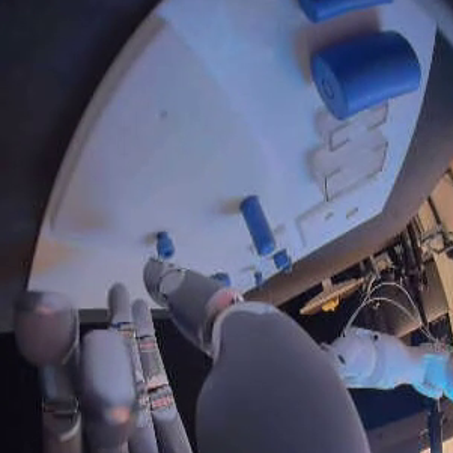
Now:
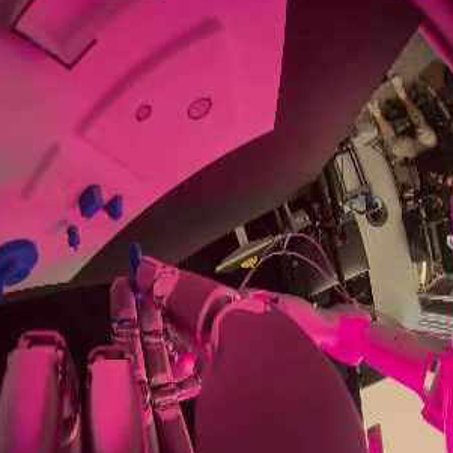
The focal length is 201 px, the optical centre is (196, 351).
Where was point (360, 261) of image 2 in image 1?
[441, 302]
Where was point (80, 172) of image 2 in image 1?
[284, 239]
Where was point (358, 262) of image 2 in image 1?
[439, 304]
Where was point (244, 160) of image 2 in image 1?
[358, 231]
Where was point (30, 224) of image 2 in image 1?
[238, 264]
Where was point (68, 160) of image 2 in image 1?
[284, 232]
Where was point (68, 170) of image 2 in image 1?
[280, 237]
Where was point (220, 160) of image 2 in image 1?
[346, 233]
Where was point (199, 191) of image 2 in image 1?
[325, 252]
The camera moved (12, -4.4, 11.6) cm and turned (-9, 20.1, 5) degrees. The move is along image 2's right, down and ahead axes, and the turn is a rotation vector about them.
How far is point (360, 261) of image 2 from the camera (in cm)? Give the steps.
Match in image 1: (441, 302)
Lens distortion: too large to triangulate
Depth by eye ≈ 116.4 cm
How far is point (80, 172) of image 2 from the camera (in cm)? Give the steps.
Match in image 1: (284, 239)
Lens distortion: too large to triangulate
Depth by eye ≈ 13.0 cm
